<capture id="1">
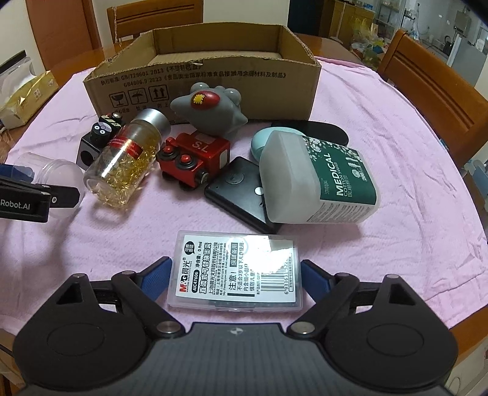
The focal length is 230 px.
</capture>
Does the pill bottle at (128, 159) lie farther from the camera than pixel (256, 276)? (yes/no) Yes.
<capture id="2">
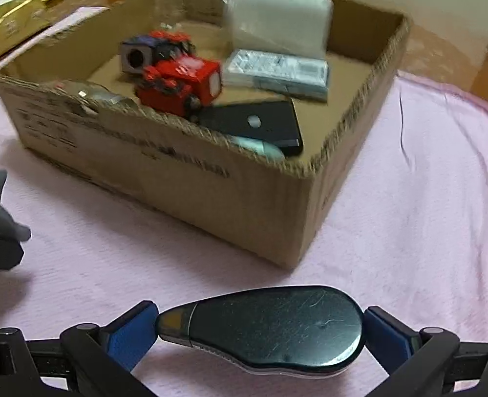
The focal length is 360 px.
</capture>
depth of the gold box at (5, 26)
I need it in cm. About 39.9 cm.
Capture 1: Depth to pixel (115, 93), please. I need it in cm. About 19.5 cm.
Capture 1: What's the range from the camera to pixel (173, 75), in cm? About 18.7 cm.
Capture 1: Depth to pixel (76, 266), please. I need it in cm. About 15.0 cm.
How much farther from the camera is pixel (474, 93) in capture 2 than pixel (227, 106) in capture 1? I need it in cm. 16.9 cm.
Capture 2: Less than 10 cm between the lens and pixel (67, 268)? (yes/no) No.
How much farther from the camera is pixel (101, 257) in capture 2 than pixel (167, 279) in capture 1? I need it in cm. 7.8 cm.
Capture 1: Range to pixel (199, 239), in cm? About 14.2 cm.
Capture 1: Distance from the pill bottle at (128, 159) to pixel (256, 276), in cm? About 13.5 cm.
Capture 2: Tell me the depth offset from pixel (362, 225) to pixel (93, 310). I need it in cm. About -3.1 cm.
